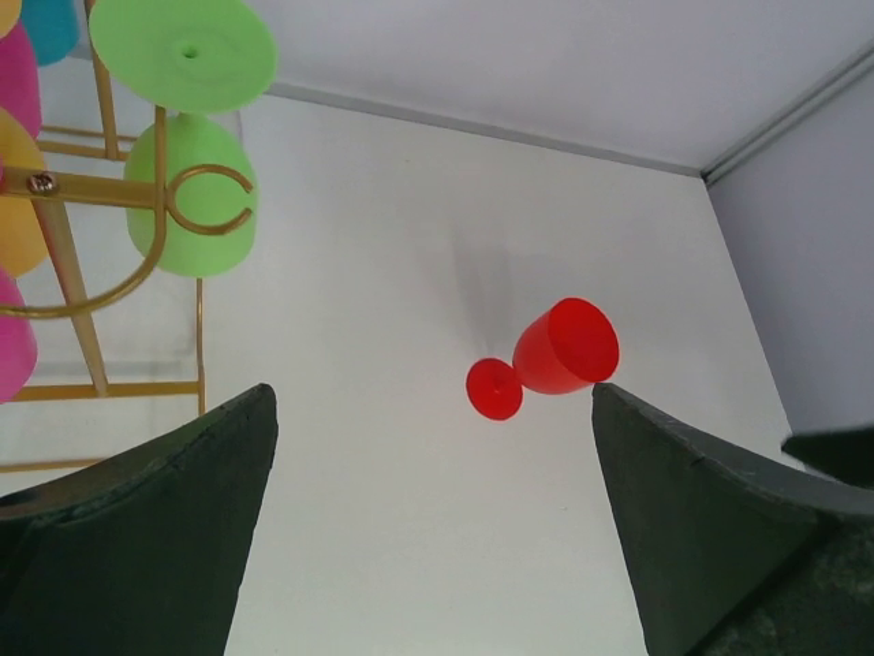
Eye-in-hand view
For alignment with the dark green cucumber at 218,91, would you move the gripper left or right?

dark green cucumber not visible

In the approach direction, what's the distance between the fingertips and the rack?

about 0.087 meters

